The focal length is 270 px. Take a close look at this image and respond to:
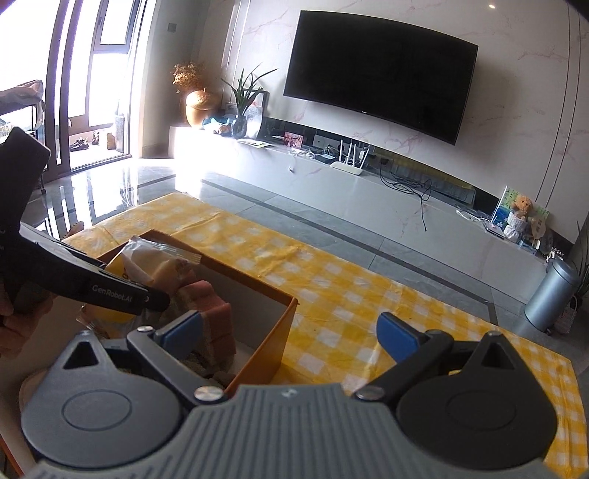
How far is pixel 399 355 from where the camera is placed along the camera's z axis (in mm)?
104

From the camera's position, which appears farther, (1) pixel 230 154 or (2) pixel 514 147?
(1) pixel 230 154

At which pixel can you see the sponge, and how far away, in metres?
(217, 317), 0.222 metres

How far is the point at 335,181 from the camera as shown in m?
1.63

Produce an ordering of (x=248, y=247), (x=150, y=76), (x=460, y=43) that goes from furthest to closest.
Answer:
1. (x=150, y=76)
2. (x=460, y=43)
3. (x=248, y=247)

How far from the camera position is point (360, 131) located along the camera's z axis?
1.66m

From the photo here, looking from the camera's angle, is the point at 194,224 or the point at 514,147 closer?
the point at 194,224

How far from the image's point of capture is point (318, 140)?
183.7cm

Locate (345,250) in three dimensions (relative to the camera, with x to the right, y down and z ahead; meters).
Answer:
(0.280, 0.010, 1.403)

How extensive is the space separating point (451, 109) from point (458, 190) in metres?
0.54

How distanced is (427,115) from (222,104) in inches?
63.08

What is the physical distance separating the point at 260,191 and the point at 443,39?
1576 millimetres

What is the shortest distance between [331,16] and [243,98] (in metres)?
0.88

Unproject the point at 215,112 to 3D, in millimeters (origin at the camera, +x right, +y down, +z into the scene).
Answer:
(-626, -1124, 2025)

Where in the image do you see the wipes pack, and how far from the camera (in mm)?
(155, 262), 224 mm

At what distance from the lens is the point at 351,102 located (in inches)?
59.66

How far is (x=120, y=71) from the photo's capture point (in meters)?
2.42

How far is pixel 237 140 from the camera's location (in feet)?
6.05

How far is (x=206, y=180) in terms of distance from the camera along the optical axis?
1904mm
